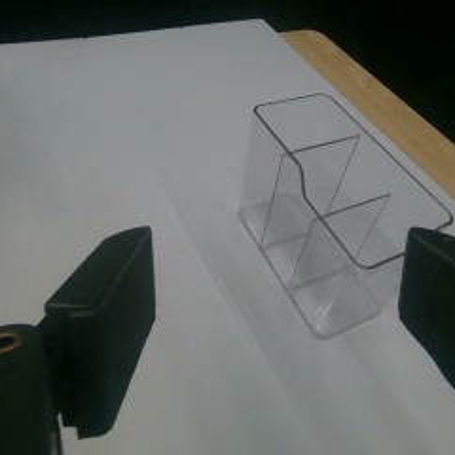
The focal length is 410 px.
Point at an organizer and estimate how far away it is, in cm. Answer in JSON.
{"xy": [328, 232], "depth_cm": 22.7}
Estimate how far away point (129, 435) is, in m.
0.23
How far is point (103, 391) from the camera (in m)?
0.07
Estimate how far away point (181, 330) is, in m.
0.27
